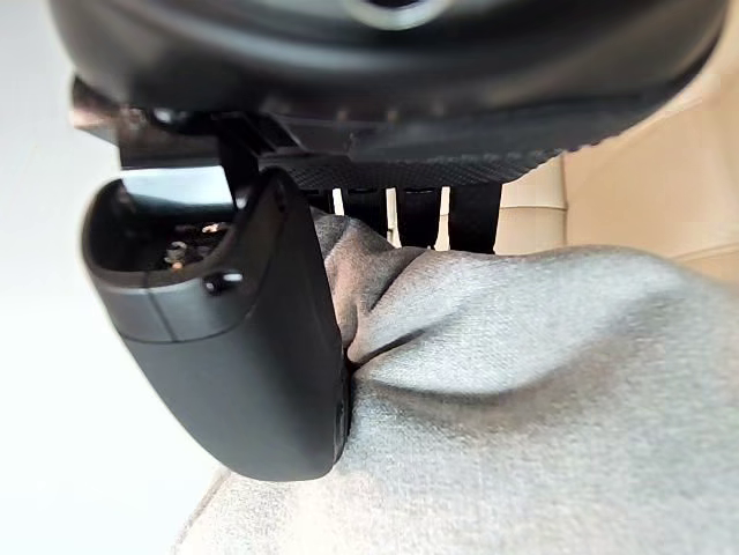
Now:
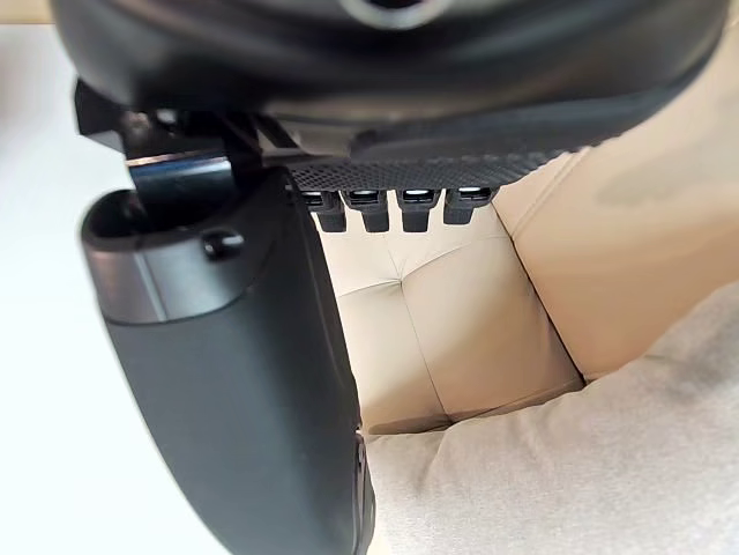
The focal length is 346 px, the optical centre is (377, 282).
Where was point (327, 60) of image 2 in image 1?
on the gripper
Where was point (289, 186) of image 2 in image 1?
on the gripper
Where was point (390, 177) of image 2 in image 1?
on the gripper
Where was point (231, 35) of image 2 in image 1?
on the gripper
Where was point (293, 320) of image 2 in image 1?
on the gripper
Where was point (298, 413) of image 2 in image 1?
on the gripper
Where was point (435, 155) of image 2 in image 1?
on the gripper
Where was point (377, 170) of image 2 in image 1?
on the gripper
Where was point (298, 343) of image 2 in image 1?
on the gripper
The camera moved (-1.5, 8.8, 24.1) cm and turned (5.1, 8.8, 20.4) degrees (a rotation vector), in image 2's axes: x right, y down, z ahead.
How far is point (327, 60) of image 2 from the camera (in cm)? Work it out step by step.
In image 1: it moves with the camera, so can't triangulate
Depth ≈ 4.4 cm
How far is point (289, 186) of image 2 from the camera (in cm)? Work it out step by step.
In image 1: it moves with the camera, so can't triangulate
Depth ≈ 6.4 cm
